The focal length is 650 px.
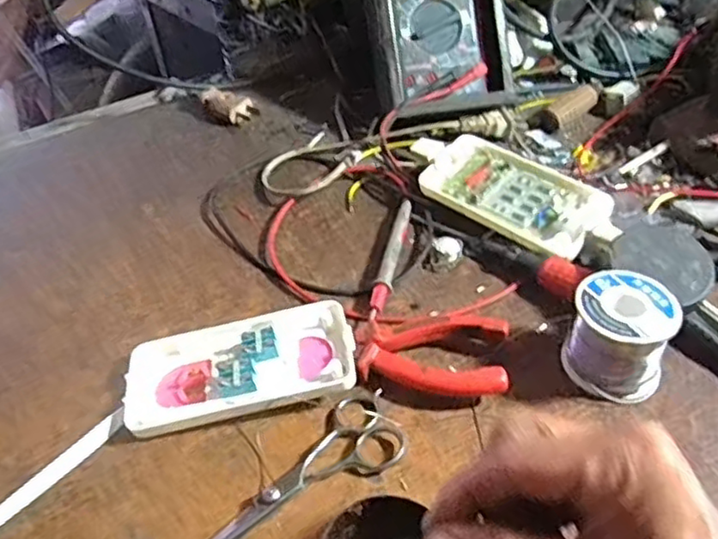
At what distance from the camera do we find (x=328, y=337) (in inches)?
15.00

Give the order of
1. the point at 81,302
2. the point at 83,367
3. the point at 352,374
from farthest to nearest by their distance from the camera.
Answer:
the point at 81,302
the point at 83,367
the point at 352,374

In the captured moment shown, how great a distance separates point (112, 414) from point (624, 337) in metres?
0.276

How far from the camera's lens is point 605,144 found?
552 mm

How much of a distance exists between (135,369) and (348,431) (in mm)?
128

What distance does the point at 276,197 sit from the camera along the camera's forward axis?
503 millimetres

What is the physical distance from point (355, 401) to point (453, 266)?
12.7 cm

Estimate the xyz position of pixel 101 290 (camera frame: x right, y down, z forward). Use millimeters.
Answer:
(-174, 14, 443)

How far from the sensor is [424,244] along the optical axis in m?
0.456

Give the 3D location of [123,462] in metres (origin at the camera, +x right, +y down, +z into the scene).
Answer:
(-0.124, 0.102, 0.344)

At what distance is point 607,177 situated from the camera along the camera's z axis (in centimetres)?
50.1

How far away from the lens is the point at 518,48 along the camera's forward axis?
0.614 metres

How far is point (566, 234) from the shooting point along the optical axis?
424mm

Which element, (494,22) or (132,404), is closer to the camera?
(132,404)

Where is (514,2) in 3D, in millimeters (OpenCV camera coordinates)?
(152, -263, 642)

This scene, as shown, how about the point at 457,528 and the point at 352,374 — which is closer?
the point at 457,528

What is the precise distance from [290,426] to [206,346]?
0.074m

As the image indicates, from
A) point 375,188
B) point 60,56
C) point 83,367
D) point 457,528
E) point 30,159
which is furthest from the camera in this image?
point 60,56

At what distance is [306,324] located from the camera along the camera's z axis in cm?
38.6

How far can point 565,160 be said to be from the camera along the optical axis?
527mm

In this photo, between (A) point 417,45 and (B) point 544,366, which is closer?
(B) point 544,366

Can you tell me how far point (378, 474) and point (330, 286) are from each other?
0.458 feet

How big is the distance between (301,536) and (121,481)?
100mm
